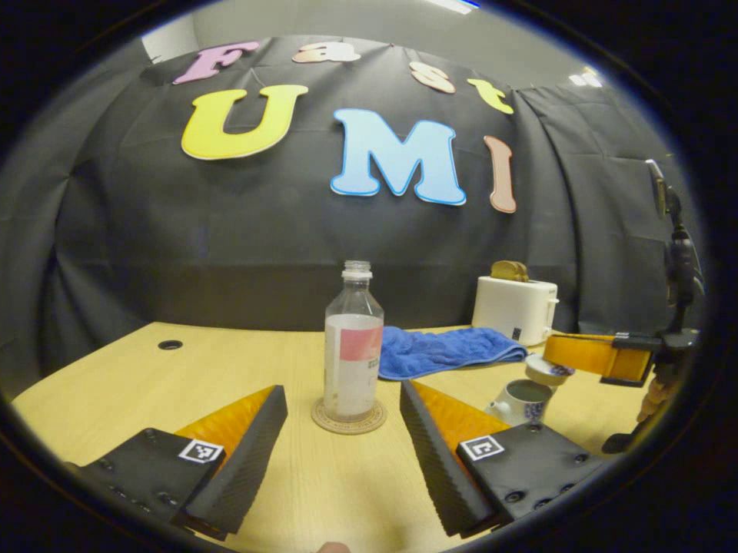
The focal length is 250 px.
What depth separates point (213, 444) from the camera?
0.06 metres

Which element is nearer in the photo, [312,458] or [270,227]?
[312,458]

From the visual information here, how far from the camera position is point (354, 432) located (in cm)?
22.4

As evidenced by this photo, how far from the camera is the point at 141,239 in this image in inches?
16.23

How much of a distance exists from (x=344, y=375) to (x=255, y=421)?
0.507ft

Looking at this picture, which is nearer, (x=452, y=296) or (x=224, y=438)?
(x=224, y=438)

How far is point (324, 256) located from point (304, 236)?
2.65 inches

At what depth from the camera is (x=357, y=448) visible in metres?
0.20

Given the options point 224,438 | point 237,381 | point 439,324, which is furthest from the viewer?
point 439,324

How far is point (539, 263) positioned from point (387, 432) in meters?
0.74

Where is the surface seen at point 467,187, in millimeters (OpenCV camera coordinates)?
(299, -296, 642)

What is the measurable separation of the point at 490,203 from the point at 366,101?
0.49 m

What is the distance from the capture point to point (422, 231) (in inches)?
23.96

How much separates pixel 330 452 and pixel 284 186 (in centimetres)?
56.7

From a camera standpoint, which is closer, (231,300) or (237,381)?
(237,381)

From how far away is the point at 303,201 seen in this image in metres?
0.52

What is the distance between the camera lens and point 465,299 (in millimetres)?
659

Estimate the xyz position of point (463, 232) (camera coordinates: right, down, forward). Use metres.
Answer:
(0.270, -0.140, 0.648)

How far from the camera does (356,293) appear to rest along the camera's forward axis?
0.787 feet

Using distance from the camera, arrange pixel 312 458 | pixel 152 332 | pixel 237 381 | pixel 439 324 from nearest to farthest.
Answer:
1. pixel 312 458
2. pixel 237 381
3. pixel 152 332
4. pixel 439 324

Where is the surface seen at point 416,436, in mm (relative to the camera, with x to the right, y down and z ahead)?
(27, 88, 95)

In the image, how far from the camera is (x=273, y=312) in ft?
1.76

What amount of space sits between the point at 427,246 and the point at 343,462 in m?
0.56
